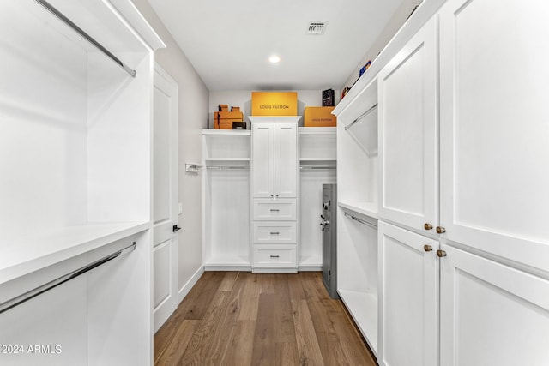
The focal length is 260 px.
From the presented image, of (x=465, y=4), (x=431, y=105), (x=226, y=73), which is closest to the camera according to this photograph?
(x=465, y=4)

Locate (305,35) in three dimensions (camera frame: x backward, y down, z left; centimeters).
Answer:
(-249, -142, -30)

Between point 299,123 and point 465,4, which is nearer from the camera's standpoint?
point 465,4

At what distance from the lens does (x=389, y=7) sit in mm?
2088

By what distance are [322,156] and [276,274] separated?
5.92ft

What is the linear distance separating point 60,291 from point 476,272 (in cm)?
176

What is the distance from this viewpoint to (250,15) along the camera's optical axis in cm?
220

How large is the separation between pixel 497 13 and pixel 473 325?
101 centimetres

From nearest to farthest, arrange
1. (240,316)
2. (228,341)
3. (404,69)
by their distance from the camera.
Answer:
(404,69)
(228,341)
(240,316)

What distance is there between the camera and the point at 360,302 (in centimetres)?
250

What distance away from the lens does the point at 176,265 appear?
259cm

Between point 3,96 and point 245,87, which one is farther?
point 245,87

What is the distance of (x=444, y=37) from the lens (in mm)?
1008

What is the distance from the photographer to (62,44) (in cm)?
129

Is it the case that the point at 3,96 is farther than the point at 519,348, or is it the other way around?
the point at 3,96

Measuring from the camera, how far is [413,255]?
4.18 feet

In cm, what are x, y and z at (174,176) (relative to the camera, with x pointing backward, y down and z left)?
(-253, -7, 98)

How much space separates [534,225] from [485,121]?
0.34 m

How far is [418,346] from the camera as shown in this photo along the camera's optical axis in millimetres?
1224

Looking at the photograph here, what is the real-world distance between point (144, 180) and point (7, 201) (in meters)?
0.55

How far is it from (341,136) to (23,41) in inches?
97.3

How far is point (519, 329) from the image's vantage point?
73 centimetres

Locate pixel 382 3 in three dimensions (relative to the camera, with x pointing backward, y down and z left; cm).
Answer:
(-204, -142, -85)
